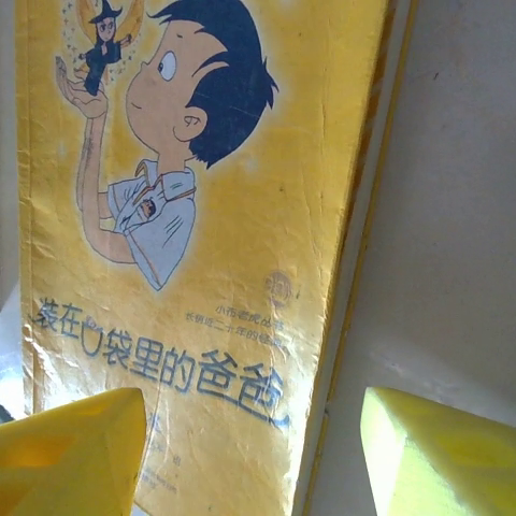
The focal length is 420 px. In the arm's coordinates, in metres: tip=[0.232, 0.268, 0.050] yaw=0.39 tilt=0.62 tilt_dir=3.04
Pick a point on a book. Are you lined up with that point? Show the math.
Book: at (200, 137)
Going straight down, the gripper lands at: (289, 377)
Gap right in the picture ≈ -0.030 m
Gap up in the picture ≈ 0.061 m
Picture right, in the arm's axes = (cos(yaw), sin(yaw)) = (cos(0.39), sin(0.39)) = (0.925, 0.380)
Picture up, in the arm's axes = (-sin(yaw), cos(yaw)) = (-0.380, 0.925)
Move = gap right × picture right + gap up × picture up = -0.030 × (0.925, 0.380) + 0.061 × (-0.380, 0.925) = (-0.051, 0.045) m
New position = tip + move = (0.232, 0.268) + (-0.051, 0.045) = (0.181, 0.313) m
Length of the move = √((-0.051)² + 0.045²) = 0.068 m
Lined up (within 0.02 m)? 0.068 ≥ 0.02, so no
